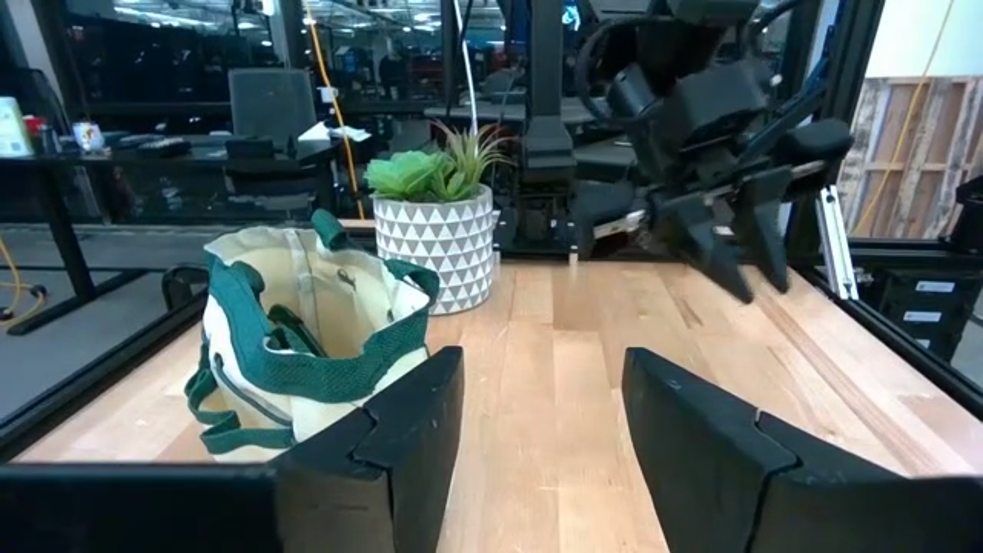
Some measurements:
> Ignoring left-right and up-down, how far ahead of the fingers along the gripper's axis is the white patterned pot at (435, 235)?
40.6cm
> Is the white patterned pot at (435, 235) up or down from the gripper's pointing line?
down
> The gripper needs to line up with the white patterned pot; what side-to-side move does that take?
left: 7.5cm
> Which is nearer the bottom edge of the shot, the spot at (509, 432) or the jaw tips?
the spot at (509, 432)
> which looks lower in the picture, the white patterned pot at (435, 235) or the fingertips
the fingertips
